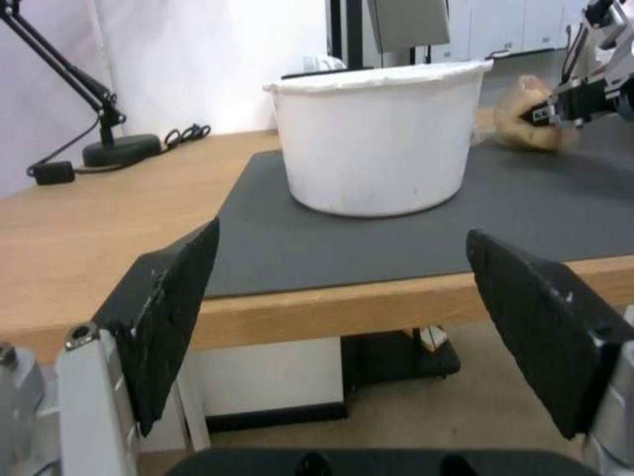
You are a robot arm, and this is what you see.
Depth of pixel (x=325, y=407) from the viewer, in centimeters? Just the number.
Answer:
110.5
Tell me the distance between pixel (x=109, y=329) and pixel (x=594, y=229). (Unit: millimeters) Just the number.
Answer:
318
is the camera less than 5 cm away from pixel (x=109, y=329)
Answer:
no
